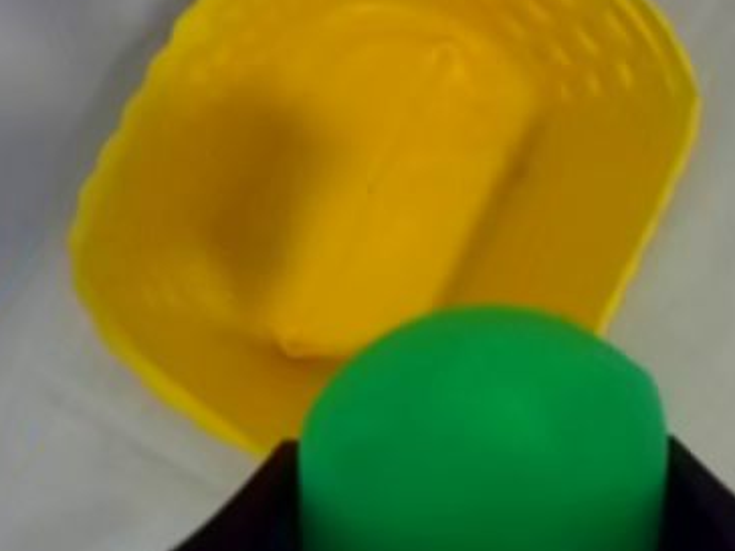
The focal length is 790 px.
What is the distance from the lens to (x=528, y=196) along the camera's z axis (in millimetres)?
371

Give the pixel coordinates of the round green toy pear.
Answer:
(483, 483)

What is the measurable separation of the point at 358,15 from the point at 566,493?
0.31 m

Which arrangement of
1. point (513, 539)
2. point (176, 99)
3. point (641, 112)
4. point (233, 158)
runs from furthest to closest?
point (233, 158)
point (641, 112)
point (176, 99)
point (513, 539)

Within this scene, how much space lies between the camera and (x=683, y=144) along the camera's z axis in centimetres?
27.9

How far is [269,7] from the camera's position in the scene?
0.31 m

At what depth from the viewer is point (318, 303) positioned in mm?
368

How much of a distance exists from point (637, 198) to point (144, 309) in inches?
7.71

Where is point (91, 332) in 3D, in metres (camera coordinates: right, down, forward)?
(-0.138, 0.027, 0.372)

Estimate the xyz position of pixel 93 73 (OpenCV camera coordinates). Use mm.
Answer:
(-142, -104, 377)

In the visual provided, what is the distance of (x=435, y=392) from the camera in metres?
0.11

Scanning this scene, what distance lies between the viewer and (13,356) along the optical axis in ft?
1.21

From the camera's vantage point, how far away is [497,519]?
0.10 m

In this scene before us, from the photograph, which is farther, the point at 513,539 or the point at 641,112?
the point at 641,112

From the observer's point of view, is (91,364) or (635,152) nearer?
(635,152)

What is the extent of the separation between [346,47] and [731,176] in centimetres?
22.0

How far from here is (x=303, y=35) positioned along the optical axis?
36.2 cm

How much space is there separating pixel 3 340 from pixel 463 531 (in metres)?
0.33
